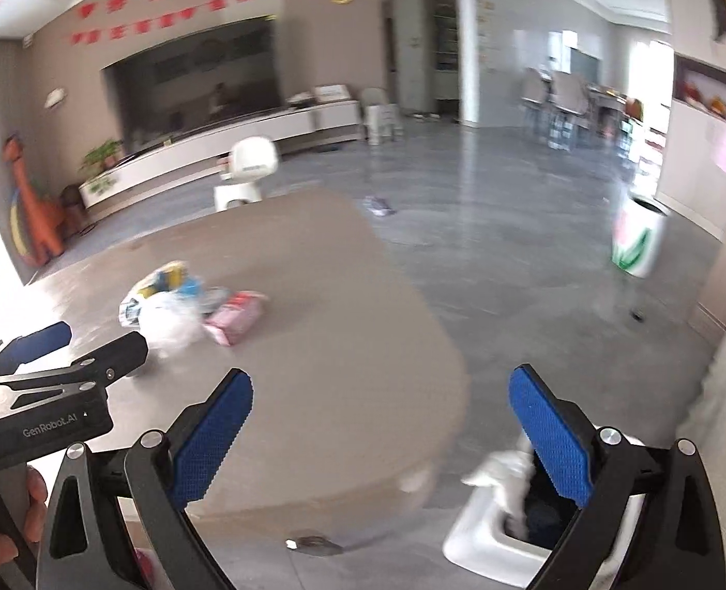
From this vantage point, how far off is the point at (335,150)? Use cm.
267.4 cm
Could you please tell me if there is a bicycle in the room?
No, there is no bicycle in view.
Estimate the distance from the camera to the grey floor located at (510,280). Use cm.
103.4 cm
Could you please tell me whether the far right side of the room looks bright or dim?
Bright, with strong daylight
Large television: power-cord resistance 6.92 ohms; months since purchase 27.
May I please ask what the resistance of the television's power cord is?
6.92 ohms
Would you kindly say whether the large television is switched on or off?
It appears switched off
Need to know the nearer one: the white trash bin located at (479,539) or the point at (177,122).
The white trash bin located at (479,539)
